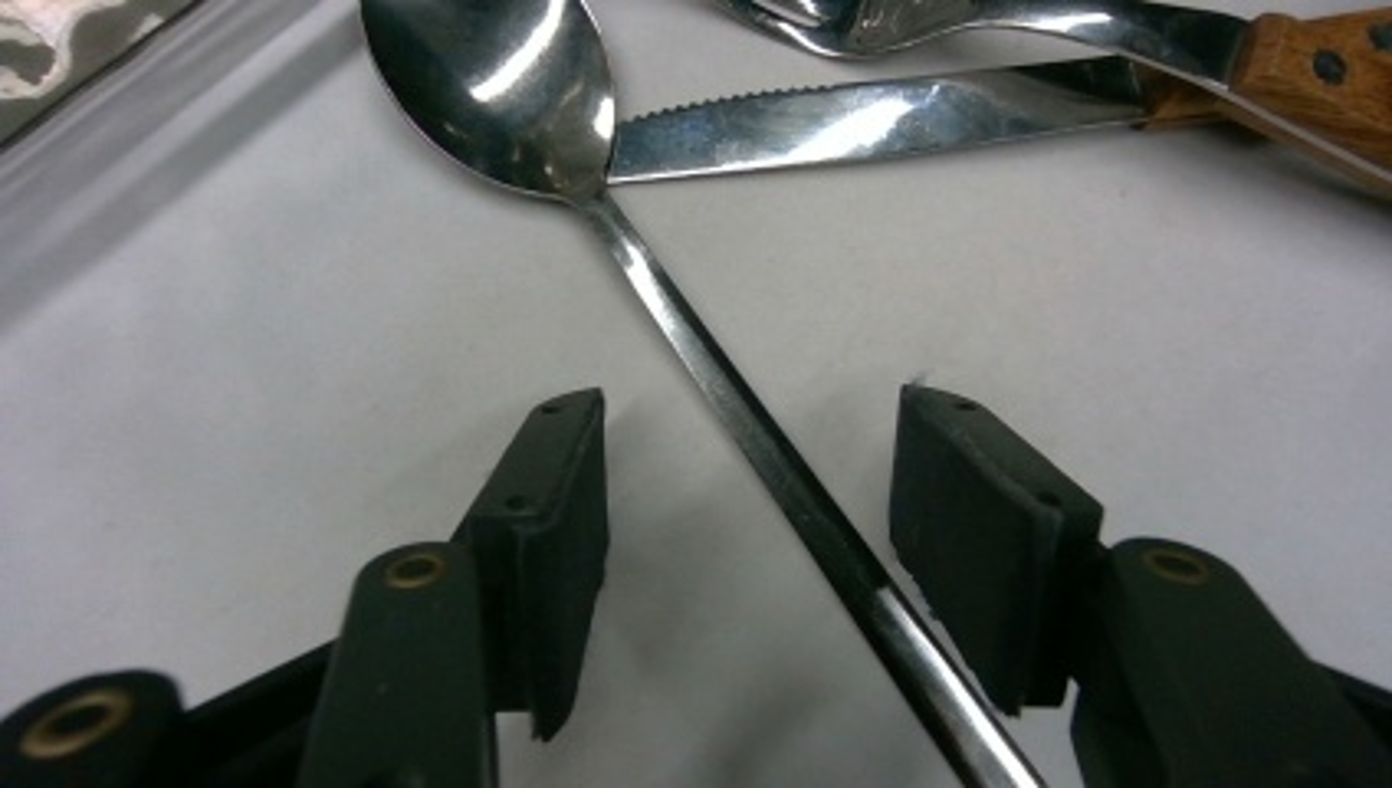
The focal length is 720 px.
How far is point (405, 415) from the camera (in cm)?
11.3
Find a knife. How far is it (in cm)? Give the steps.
Position in the image: (861, 123)
Edge pixels: (615, 147), (1183, 88)
Size in pixels = √((1183 − 615)² + (147 − 88)²) = 571 px
Actual size ≈ 9.6 cm
Distance from the camera = focal length × actual size / size in pixels = 720 × 9.6 / 571 = 12.1 cm
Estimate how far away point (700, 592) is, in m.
0.108
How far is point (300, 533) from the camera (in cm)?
10.9
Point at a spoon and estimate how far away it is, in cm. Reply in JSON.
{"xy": [490, 64], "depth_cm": 12.0}
